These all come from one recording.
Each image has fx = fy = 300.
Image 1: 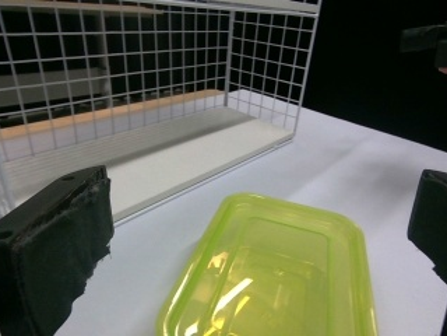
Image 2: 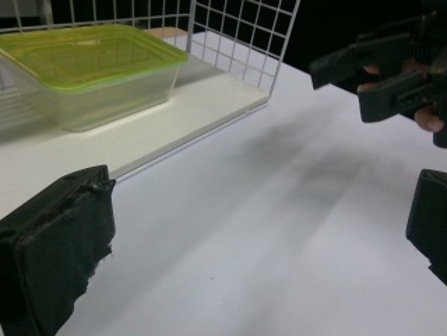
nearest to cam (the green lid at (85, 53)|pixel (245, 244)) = Pixel (245, 244)
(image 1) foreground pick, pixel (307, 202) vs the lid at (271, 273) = The lid at (271, 273)
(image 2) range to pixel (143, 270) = 194 mm
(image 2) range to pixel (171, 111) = 326 mm
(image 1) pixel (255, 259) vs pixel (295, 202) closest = Pixel (255, 259)
